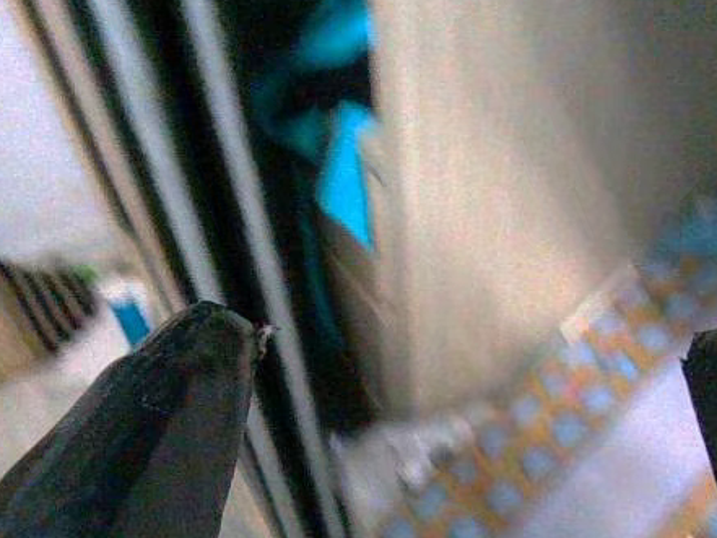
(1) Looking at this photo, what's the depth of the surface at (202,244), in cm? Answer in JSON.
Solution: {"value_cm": 35.9}
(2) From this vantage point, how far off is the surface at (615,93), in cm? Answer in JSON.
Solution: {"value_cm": 48.3}
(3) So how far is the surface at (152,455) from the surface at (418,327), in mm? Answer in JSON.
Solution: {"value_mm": 474}
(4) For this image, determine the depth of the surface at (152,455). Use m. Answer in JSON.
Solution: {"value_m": 0.066}
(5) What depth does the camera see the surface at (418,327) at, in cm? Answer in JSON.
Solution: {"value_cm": 53.4}
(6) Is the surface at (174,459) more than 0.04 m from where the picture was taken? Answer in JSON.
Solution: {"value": true}
